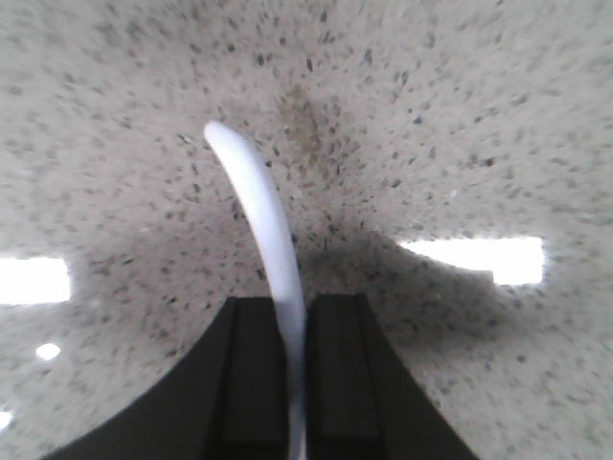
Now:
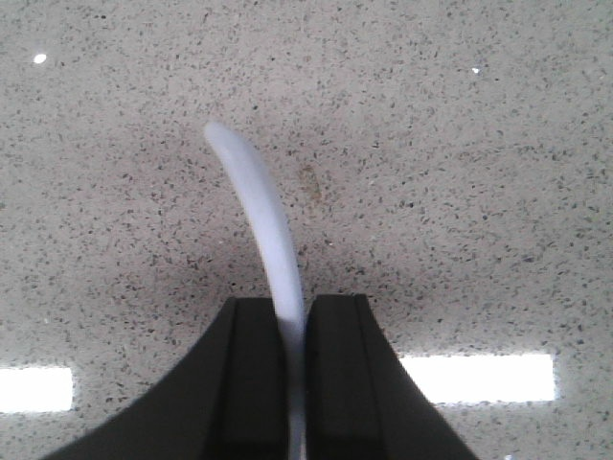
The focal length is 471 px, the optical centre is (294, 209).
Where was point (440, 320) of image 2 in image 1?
[519, 352]
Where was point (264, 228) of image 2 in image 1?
moved
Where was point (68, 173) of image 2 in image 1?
out of view
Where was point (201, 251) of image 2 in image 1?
[116, 239]
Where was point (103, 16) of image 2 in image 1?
out of view
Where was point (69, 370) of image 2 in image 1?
out of view
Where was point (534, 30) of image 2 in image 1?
out of view
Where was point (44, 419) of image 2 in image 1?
out of view
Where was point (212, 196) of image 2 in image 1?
[126, 143]
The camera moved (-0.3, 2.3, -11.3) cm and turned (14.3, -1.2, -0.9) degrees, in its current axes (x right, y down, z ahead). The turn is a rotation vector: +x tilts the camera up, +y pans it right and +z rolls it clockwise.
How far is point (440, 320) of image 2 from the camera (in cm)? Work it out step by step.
In image 1: (519, 352)
Lens distortion: small
Corrected for the turn = (519, 352) rotated by (-14.3, 1.2, 0.9) degrees = (556, 501)
Parallax in y = 501 − 320 = 181 px
Pixels from centre = 501 − 209 = 292 px
Depth = (focal length × move down − pixels from centre × move ahead) / parallax = (471 × 2.3 − 292 × (-11.3)) / 181 = (1083.3 − (-3299.6)) / 181 = 4382.9 / 181 = 24.2 cm
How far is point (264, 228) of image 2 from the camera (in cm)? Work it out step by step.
In image 1: it moved, so can't triangulate
Estimated depth ≈ 10.2 cm
